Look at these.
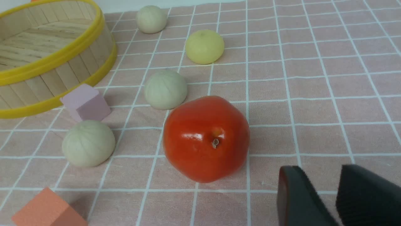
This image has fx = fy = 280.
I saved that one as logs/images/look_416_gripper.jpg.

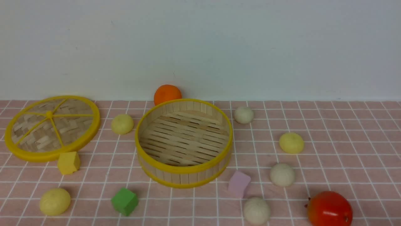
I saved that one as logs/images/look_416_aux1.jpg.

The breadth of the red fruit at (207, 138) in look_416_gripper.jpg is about 76 millimetres.
